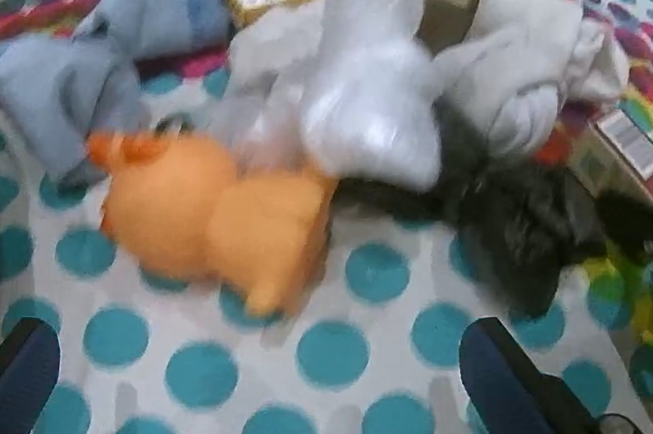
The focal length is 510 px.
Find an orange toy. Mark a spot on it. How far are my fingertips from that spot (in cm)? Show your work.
Where the fingertips would meet: at (258, 311), depth ≈ 13.1 cm
Orange toy: at (181, 210), depth ≈ 14.6 cm
Ahead = object depth - fingertip depth = 14.6 - 13.1 = 1.5 cm
Right of the fingertips ≈ -2.3 cm
Down from the fingertips ≈ -2.6 cm
Straight-line distance = √(ahead² + right² + down²) = √(1.5² + (-2.3)² + (-2.6)²) = 3.8 cm
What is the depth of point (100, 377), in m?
0.158
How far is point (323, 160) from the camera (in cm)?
14.6
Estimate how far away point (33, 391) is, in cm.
9.3
